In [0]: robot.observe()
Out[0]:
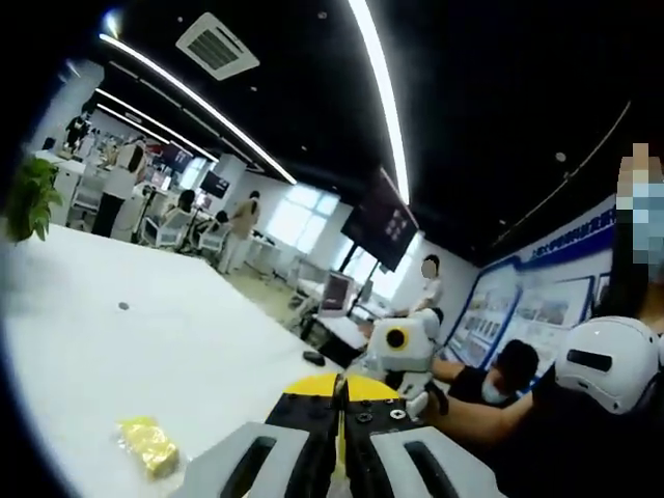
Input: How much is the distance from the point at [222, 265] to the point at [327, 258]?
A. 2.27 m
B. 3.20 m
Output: A
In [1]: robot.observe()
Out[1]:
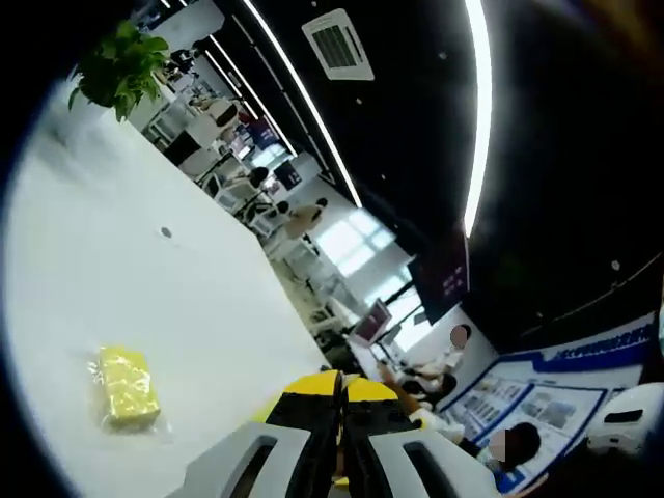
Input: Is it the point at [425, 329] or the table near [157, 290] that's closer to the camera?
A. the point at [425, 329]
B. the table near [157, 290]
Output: B
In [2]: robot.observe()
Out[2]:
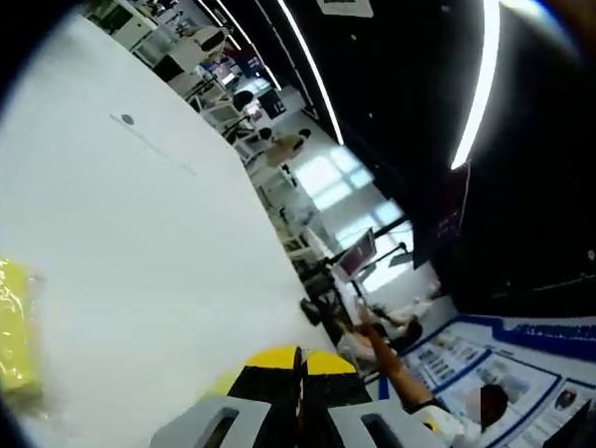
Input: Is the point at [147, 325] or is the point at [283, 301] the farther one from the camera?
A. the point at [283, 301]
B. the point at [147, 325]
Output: A
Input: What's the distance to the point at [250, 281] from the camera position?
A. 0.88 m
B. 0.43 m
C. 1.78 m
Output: B
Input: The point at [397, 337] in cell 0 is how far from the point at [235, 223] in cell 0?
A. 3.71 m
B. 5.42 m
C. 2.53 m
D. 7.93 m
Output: A
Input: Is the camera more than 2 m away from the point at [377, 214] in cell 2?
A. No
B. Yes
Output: B
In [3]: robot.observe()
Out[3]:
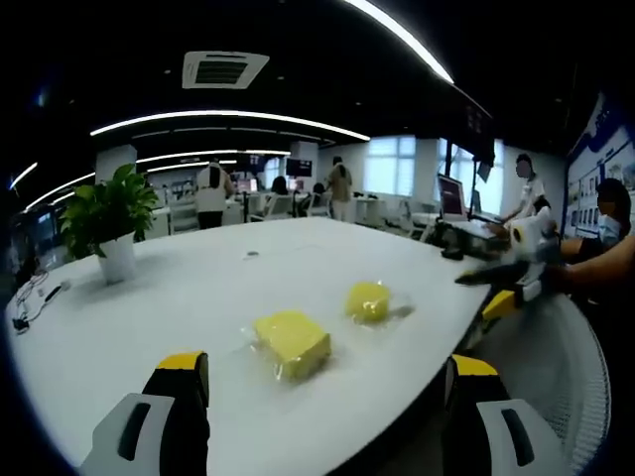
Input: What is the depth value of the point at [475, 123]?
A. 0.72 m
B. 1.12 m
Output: A
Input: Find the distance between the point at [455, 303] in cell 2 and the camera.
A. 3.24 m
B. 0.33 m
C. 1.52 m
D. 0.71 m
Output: A
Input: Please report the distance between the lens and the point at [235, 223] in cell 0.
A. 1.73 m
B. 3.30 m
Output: B
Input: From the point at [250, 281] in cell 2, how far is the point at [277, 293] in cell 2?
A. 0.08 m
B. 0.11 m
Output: B
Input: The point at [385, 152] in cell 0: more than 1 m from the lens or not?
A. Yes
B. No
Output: A
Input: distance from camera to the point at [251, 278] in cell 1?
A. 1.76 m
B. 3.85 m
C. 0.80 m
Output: C
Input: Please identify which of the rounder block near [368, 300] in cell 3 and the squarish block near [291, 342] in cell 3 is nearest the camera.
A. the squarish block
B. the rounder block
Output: A
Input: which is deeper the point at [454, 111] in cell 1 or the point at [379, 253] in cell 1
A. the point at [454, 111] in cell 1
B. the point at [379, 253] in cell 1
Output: B
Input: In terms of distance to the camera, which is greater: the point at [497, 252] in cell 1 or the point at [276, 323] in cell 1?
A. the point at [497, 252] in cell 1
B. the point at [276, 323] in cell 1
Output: A
